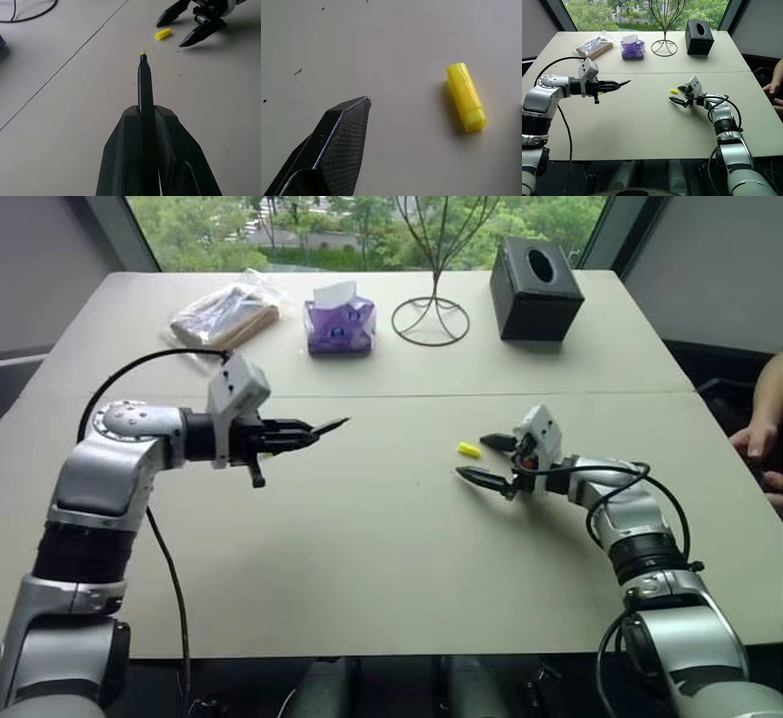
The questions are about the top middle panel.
Q1. I'm curious how wide the cap at <465, 98> is. Report lengths in m.
A1. 0.011

Q2. Give the true size of the cap at <465, 98> along its longest axis. Report lengths in m.
A2. 0.032

